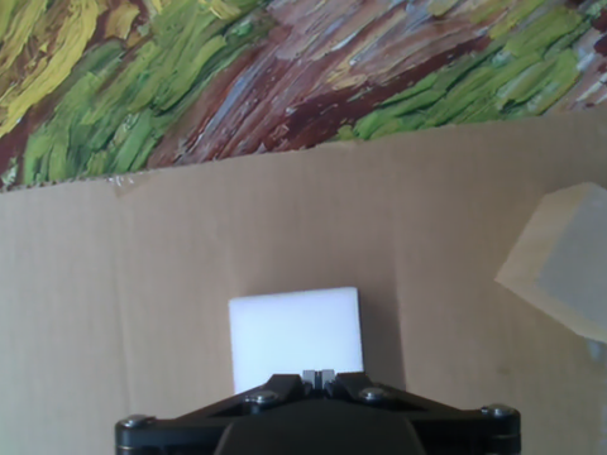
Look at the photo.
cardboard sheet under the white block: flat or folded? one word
Flat
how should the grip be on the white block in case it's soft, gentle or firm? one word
Gentle
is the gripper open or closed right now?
The gripper looks closed, with its fingertips meeting in the middle.
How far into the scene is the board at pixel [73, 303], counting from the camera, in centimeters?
34 cm
